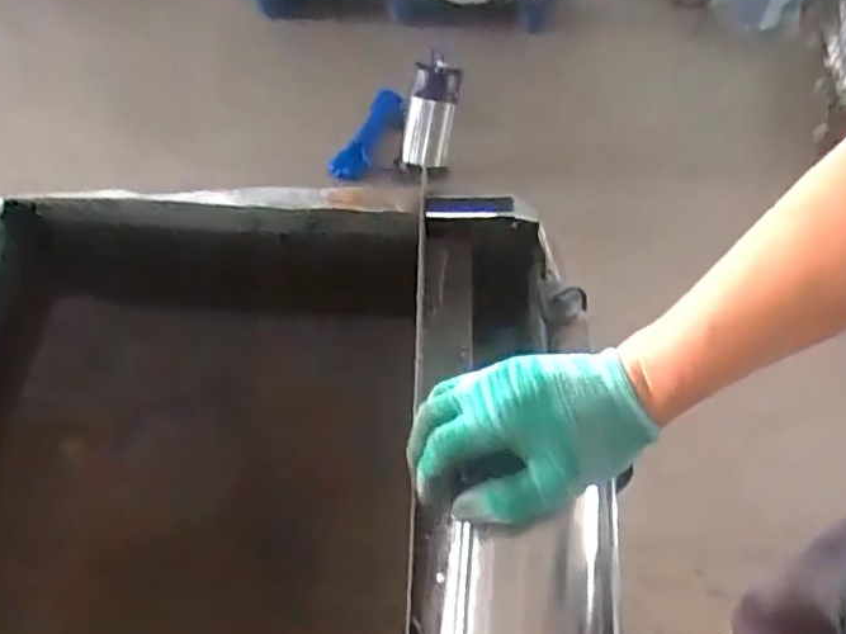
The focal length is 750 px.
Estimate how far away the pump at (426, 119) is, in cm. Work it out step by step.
Edge pixels: (438, 54), (418, 170)
True size ≈ 29.6 cm
Size in pixels = √((438 - 418)² + (170 - 54)²) = 118 px
Distance from the camera = focal length × true size / size in pixels = 750 × 29.6 / 118 = 188.1 cm
